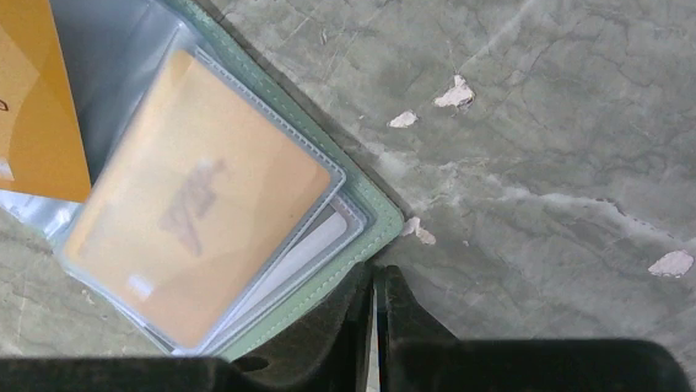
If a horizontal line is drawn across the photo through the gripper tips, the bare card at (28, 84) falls above it.
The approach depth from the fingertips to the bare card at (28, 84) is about 1.9 cm.
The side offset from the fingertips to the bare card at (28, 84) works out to 8.8 cm left.
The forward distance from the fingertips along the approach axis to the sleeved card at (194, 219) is 0.9 cm.
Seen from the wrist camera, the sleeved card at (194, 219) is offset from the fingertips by 5.7 cm left.
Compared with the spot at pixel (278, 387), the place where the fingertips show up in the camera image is higher.
